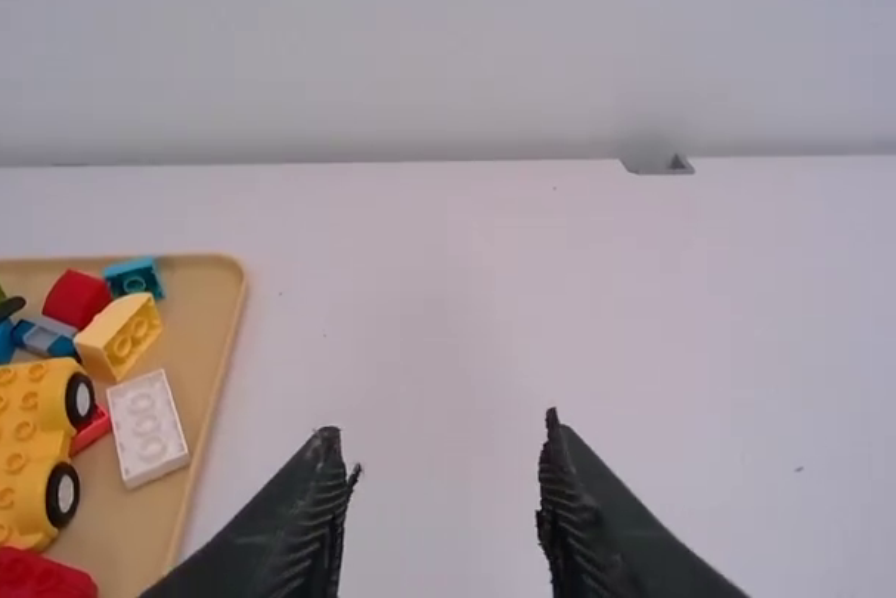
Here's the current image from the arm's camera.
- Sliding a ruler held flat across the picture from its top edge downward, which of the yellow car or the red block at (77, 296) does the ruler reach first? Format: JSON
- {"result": "the red block"}
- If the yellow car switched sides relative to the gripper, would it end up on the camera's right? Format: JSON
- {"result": "yes"}
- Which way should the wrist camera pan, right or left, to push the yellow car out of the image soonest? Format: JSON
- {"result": "right"}
